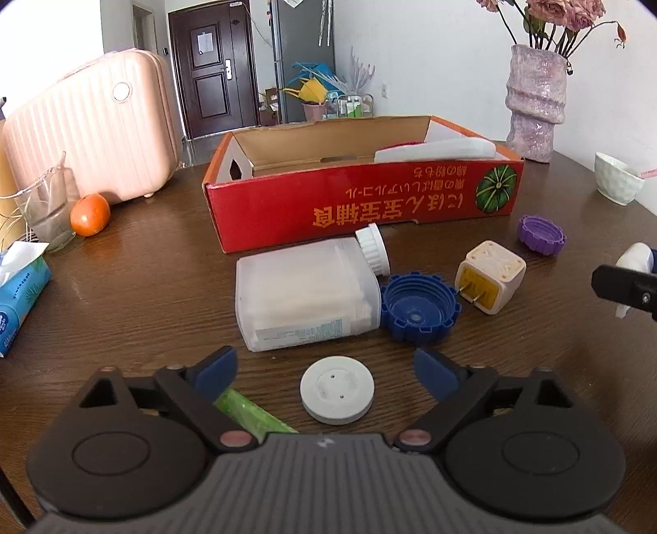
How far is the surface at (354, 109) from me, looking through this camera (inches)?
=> I'd estimate 67.3 inches.
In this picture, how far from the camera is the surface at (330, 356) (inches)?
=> That's 7.3 inches.
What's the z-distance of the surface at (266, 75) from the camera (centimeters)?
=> Depth: 369.9 centimeters.
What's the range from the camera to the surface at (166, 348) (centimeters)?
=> Looks like 19.3 centimeters.
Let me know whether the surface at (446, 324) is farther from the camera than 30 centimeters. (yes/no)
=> No
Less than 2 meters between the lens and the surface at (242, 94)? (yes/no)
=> No
